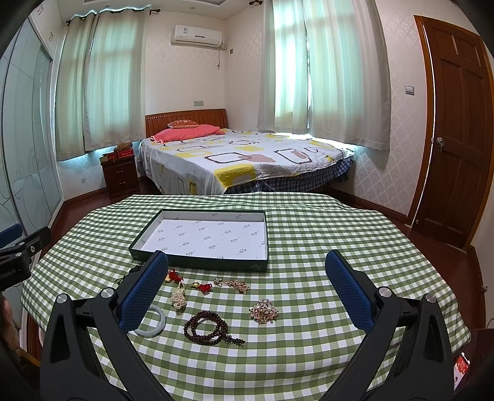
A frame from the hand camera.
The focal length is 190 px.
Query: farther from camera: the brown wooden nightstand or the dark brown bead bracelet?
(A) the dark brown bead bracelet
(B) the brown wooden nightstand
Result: (B)
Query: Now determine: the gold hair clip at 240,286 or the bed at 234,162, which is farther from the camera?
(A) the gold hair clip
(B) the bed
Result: (B)
